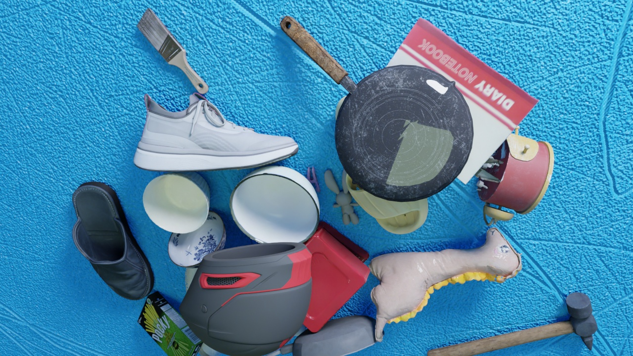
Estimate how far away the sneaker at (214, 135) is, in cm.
74.2
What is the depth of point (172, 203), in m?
0.776
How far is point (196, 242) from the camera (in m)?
0.807
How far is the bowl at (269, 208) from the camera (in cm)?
78.1
